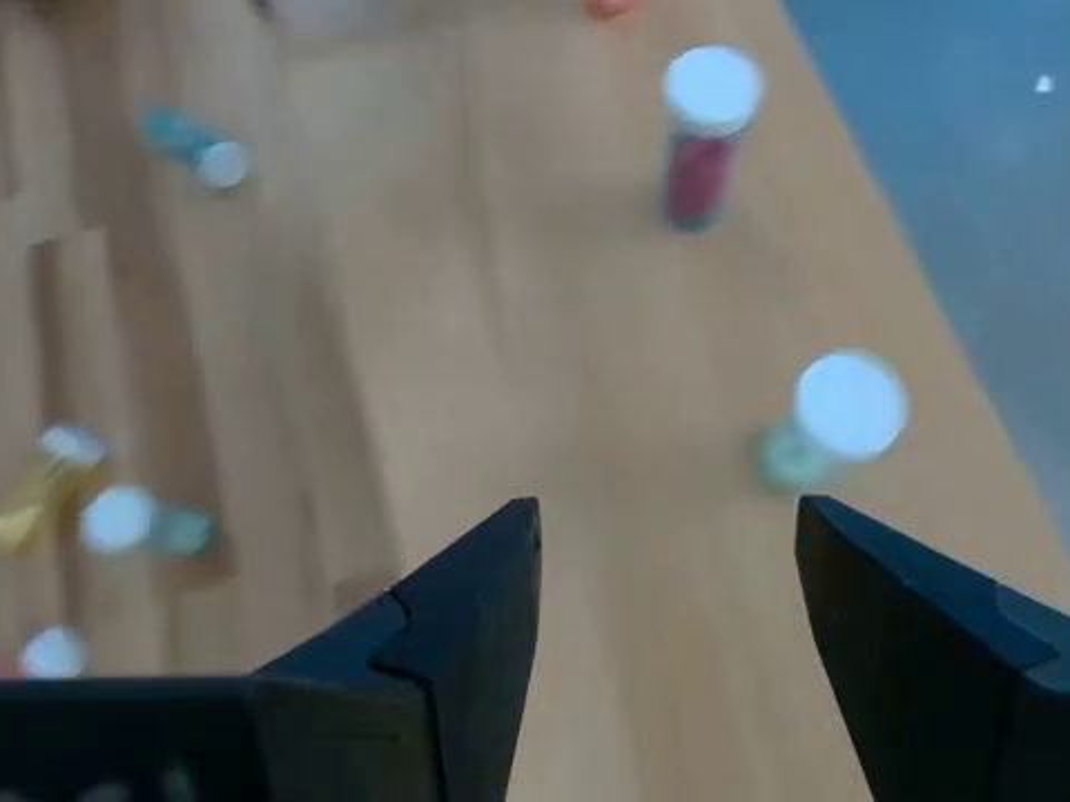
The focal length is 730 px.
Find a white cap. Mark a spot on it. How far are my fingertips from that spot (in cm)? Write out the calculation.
Where the fingertips would meet: pixel (684, 523), depth: about 10.9 cm
White cap: pixel (714, 85), depth: about 20.3 cm
Ahead = object depth - fingertip depth = 20.3 - 10.9 = 9.4 cm
Right of the fingertips: about 1.8 cm
Down from the fingertips: about -10.7 cm
Total distance = sqrt(ahead^2 + right^2 + down^2) = sqrt(9.4^2 + 1.8^2 + (-10.7)^2) = 14.4 cm
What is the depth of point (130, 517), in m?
0.312
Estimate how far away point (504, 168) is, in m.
0.264
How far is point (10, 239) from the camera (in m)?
0.420
